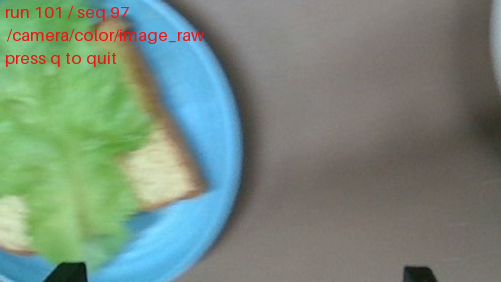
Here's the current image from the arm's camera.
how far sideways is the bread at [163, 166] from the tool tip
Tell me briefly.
From here, 6 centimeters to the left.
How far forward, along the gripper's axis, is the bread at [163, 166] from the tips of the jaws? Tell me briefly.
The bread at [163, 166]: 14 centimeters.
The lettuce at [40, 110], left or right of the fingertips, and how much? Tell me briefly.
Just about 12 centimeters to the left.
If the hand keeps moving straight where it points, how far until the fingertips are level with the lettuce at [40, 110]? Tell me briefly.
13 centimeters forward.
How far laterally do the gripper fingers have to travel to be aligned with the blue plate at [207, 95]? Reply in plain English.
Roughly 3 centimeters to the left for the blue plate at [207, 95].
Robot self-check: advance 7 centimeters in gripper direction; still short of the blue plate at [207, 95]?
Yep
